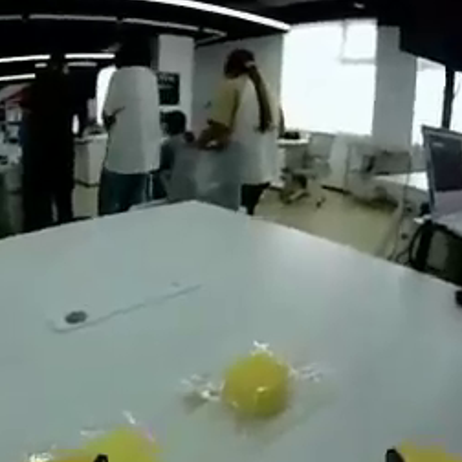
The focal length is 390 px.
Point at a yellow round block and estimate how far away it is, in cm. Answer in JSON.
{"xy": [259, 376], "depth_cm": 45.3}
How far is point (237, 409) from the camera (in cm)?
44.9
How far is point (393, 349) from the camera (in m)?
0.581
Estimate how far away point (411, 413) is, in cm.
44.7
